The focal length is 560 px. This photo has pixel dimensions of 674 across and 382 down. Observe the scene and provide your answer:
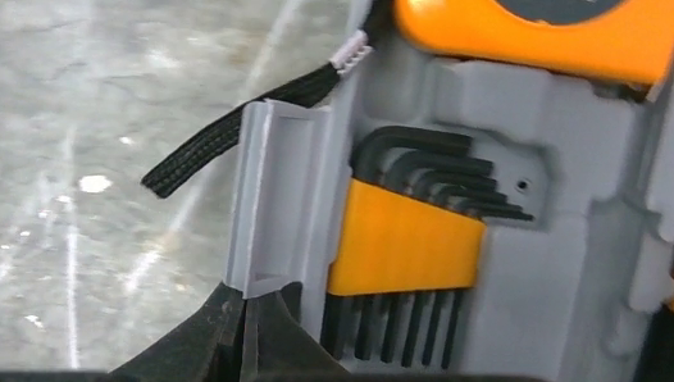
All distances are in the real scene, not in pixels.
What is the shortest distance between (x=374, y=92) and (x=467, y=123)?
23mm

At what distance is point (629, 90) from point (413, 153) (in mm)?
53

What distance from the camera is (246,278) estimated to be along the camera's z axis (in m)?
0.123

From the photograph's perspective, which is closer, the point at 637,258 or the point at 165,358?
the point at 165,358

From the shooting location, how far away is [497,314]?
5.58 inches

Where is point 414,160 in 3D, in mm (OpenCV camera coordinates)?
(18, -7, 136)

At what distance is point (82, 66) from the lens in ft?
0.471

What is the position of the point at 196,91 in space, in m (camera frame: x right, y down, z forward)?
(-0.038, -0.026, 0.146)

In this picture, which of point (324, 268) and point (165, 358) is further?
point (324, 268)

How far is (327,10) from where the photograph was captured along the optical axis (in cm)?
14.4

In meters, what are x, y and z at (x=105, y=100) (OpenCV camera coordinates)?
(-0.063, -0.025, 0.145)

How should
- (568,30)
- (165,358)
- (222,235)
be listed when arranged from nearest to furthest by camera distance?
1. (165,358)
2. (568,30)
3. (222,235)

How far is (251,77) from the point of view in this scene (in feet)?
0.478

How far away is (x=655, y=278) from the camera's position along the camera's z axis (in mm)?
146

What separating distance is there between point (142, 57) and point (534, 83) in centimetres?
9.8

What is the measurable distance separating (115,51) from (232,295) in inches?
2.94

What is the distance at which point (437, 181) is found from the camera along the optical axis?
13.7 cm

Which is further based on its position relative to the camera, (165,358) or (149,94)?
(149,94)

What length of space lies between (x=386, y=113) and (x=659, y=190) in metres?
0.066

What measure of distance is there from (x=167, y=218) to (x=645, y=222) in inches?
4.81

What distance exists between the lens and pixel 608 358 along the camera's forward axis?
152 millimetres

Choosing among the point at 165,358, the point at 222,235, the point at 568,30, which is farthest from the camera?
the point at 222,235

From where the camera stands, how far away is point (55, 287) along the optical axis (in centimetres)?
15.2
